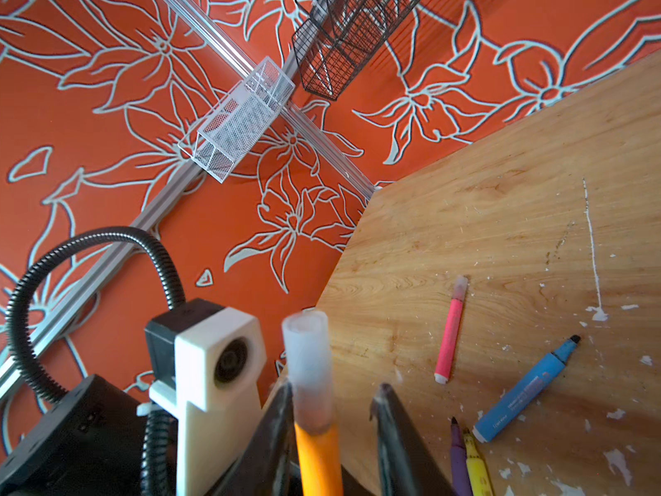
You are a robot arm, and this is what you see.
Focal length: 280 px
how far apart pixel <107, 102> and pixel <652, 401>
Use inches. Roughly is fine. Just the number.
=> 36
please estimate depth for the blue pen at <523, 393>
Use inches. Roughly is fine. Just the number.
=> 10
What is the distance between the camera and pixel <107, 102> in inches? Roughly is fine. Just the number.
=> 24
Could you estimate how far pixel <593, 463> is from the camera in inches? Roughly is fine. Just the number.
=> 8
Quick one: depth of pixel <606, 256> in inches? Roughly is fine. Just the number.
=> 10
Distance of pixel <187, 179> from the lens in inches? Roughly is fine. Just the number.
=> 25
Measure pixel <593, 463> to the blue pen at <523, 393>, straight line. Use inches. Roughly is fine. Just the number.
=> 2
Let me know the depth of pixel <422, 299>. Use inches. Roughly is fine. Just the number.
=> 17
